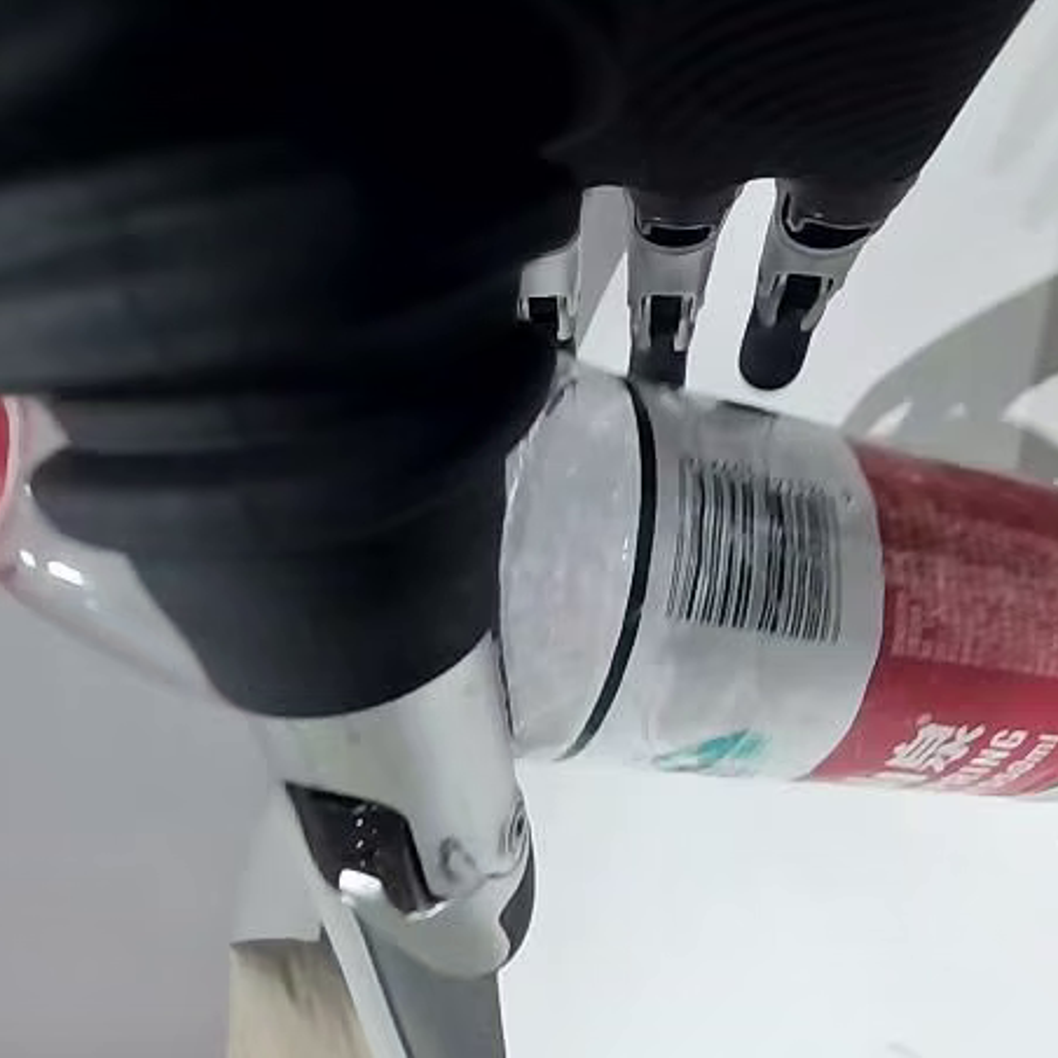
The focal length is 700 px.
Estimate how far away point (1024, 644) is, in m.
0.103
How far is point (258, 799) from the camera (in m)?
0.890
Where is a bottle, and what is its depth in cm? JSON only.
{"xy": [750, 591], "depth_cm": 9.1}
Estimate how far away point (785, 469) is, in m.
0.099
